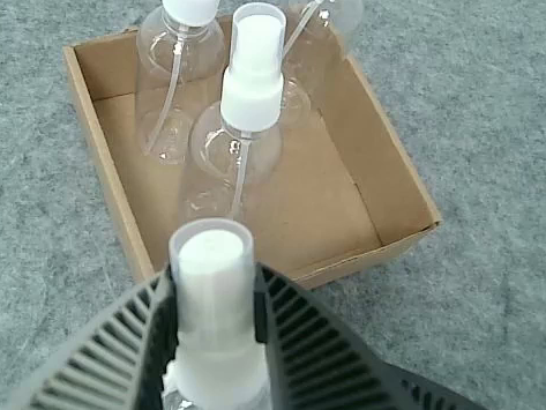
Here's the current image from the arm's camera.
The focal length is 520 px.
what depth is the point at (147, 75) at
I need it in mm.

Roughly 237 millimeters.

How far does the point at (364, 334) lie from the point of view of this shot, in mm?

Close to 271 millimeters.

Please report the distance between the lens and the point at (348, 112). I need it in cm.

About 30.4 centimeters.

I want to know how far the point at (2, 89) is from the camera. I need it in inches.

11.3 inches.

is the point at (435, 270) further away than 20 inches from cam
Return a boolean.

false

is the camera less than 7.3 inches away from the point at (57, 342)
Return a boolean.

false

